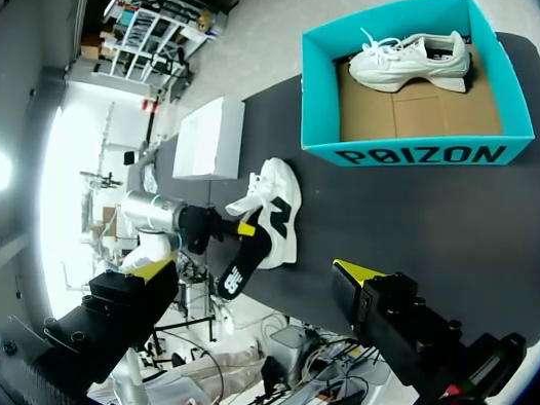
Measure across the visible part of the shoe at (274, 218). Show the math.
True span ≈ 24.4 cm
Opposite edges: (250, 175), (296, 257)
Span in the image = √((296 - 250)² + (257 - 175)²) = 94 px
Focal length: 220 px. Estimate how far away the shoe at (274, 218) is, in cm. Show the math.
Distance = focal length · true span / span in the image = 220 · 24.4 / 94 = 57.1 cm
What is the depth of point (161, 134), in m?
4.03
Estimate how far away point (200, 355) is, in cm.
222.3
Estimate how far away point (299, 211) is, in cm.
55.7
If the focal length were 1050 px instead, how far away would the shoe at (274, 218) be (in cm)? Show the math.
Distance = focal length · true span / span in the image = 1050 · 24.4 / 94 = 272.6 cm
